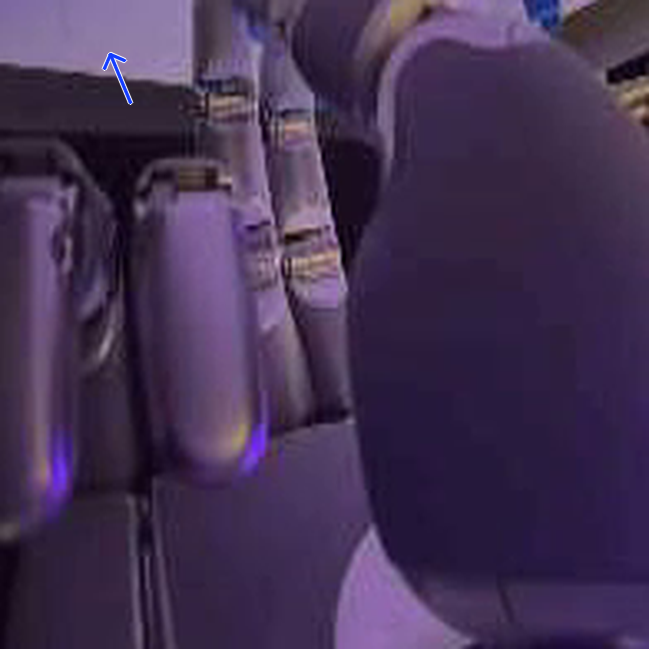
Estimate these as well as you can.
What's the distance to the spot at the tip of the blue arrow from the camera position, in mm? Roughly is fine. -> 184 millimeters
